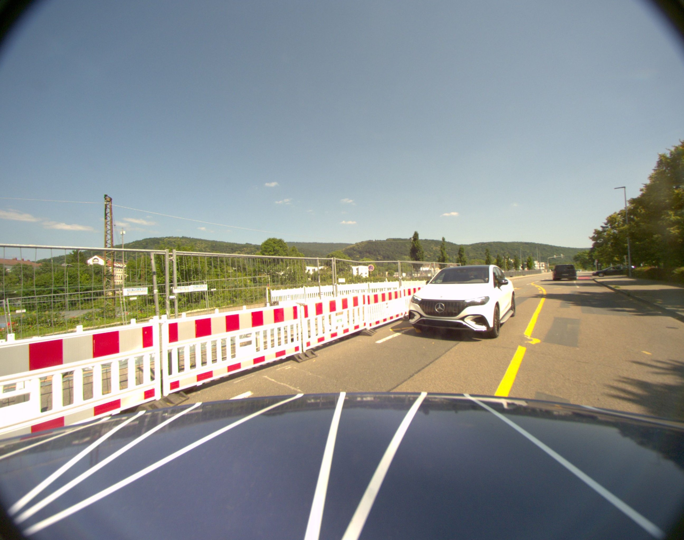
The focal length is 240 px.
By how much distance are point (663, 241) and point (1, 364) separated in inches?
1126

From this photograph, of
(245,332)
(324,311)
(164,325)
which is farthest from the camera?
(164,325)

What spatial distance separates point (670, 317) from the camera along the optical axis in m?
7.33

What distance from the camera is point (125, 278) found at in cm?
3173

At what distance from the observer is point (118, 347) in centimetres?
263

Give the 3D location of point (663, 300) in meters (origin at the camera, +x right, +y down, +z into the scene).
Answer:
(13.19, 1.13, 9.90)

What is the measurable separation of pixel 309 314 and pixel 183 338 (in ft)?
7.03

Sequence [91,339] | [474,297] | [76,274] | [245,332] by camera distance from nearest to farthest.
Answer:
[245,332]
[474,297]
[91,339]
[76,274]

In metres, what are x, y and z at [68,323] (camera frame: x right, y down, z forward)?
(-16.63, 3.05, 14.52)

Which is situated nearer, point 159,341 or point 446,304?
point 159,341

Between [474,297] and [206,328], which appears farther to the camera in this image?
[474,297]

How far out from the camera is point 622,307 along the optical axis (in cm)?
937

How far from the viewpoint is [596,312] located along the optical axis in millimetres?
8528

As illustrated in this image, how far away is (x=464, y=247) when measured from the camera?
36.2m

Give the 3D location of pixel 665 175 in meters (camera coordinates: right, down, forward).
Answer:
(23.38, -7.05, 17.42)

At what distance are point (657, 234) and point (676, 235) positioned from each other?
4.28 m

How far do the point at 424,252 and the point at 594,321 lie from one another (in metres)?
19.3

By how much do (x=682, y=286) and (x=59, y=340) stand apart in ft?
109

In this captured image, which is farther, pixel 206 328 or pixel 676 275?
pixel 676 275

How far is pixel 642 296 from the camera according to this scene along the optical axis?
1103cm

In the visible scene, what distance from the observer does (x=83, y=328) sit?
14.1m

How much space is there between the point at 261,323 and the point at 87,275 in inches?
3669

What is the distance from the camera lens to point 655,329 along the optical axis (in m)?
6.15
